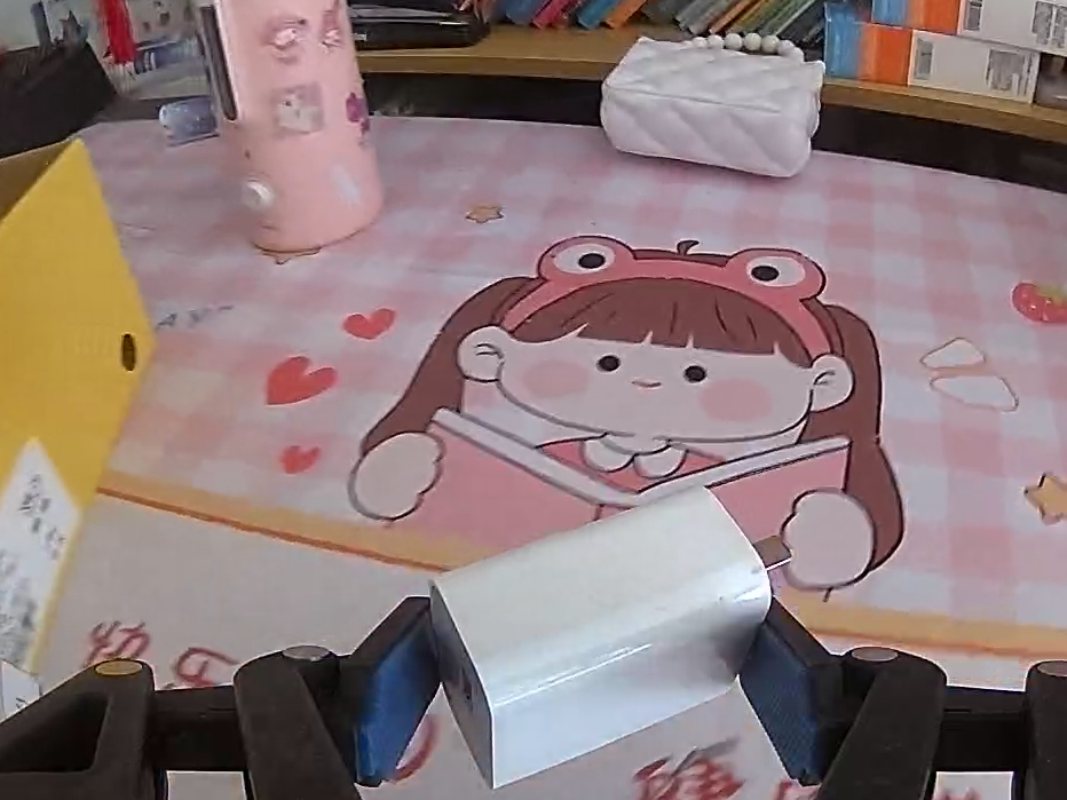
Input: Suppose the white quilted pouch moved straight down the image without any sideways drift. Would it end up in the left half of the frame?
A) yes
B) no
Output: B) no
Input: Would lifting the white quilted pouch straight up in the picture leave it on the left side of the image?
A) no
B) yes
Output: A) no
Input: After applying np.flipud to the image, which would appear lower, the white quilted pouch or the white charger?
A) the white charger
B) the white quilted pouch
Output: B) the white quilted pouch
